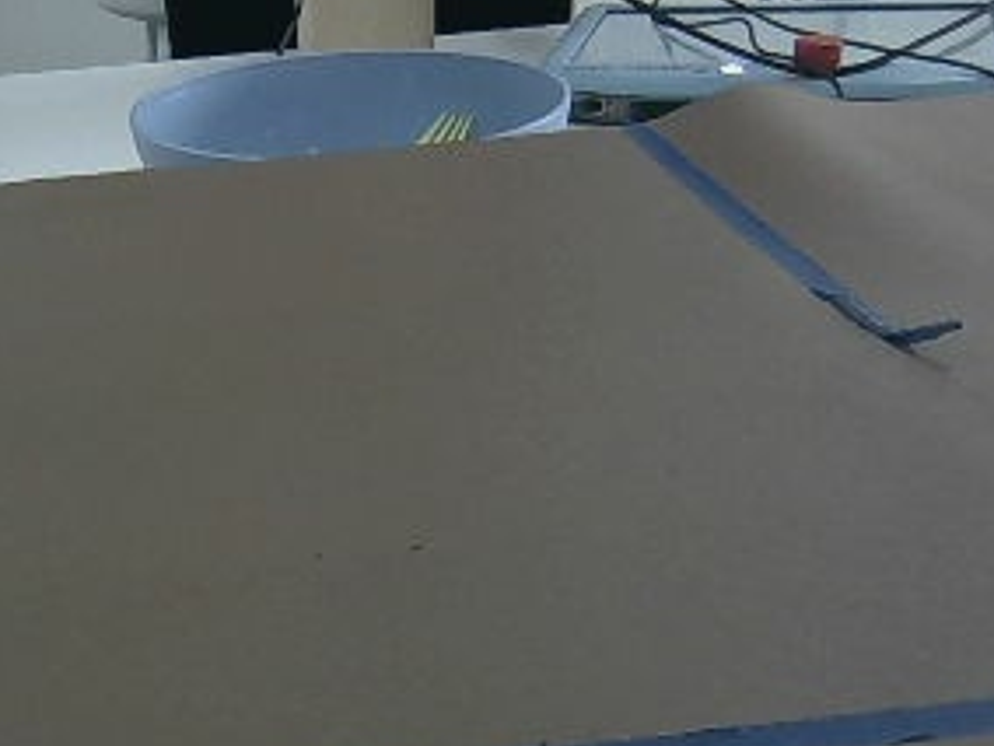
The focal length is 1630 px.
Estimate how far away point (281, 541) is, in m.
0.366
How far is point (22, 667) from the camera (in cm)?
32.8
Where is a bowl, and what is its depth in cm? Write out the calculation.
Pixel: (309, 99)
Endpoints: (130, 120), (566, 80)
Size in the image = sqrt((566 - 130)**2 + (120 - 80)**2) = 438 px
True size ~ 19.8 cm
Depth = focal length * true size / size in the image = 1630 * 19.8 / 438 = 73.7 cm
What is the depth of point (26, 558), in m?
0.368
